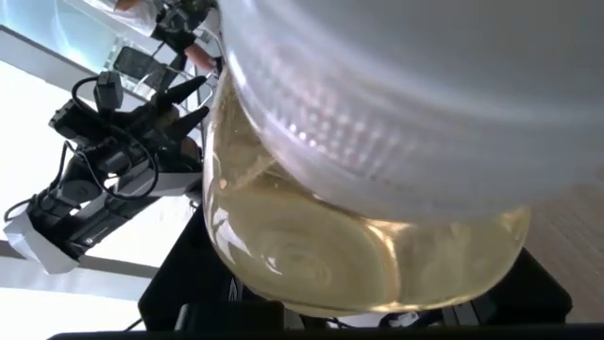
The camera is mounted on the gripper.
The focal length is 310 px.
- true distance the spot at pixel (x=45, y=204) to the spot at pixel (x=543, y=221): 61.1 cm
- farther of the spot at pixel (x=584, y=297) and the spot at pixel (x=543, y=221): the spot at pixel (x=543, y=221)
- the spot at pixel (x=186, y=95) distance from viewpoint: 54.8 cm
